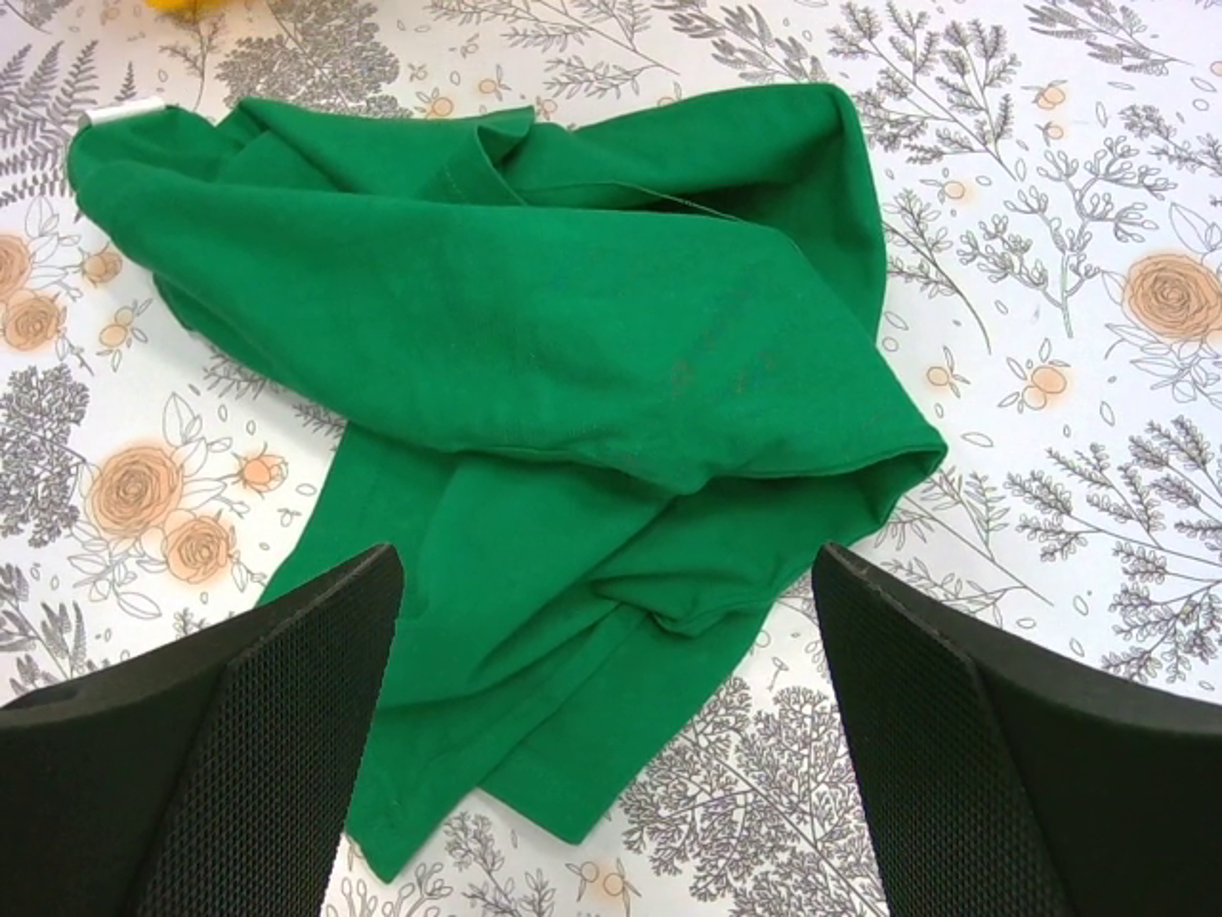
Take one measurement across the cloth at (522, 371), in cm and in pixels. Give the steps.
Physical size ≈ 26.3 cm
Edge pixels: (456, 120), (630, 777)
Size in pixels = √((630 − 456)² + (777 − 120)²) = 680 px
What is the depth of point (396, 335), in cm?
26.5
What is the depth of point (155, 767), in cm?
7.1
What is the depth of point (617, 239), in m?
0.253
